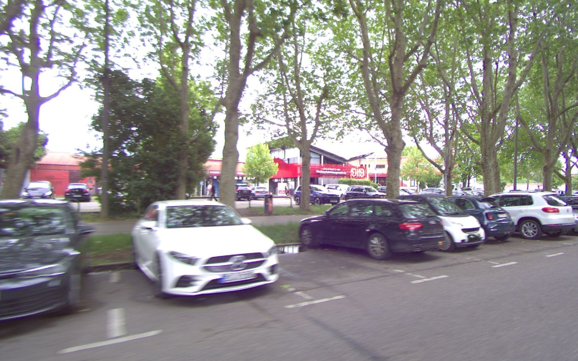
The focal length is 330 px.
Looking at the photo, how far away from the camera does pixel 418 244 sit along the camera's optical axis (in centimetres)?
730

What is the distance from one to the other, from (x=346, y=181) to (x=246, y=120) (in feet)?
74.7

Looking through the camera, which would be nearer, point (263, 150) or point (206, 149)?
point (206, 149)

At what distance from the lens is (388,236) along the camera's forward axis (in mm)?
7522

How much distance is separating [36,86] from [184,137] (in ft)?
20.5

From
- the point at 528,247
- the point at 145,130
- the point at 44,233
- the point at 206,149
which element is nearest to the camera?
the point at 44,233

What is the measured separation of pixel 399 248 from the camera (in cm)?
737

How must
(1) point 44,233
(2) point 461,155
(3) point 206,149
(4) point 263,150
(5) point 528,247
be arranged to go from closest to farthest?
(1) point 44,233, (5) point 528,247, (3) point 206,149, (4) point 263,150, (2) point 461,155

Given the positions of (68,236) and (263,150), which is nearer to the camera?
(68,236)

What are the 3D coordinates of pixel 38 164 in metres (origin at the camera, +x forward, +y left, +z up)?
(34.22, 25.20, 1.51)

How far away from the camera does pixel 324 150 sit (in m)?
49.2

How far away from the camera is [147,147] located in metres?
15.8

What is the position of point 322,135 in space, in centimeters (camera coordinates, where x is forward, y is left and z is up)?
(2465, -252, 322)

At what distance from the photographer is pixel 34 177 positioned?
32312mm

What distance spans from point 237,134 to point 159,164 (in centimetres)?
659

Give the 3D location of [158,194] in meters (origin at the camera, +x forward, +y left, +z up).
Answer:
(15.63, 6.07, -0.61)

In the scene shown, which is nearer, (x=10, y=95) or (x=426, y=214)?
(x=426, y=214)

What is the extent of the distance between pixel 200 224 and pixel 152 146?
39.7 ft

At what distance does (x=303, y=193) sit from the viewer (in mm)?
19794

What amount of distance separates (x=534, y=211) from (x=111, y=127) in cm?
1784

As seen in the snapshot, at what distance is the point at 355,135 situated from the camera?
91.4 ft

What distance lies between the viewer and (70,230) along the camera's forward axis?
506 cm

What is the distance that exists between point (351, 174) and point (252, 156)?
17772mm
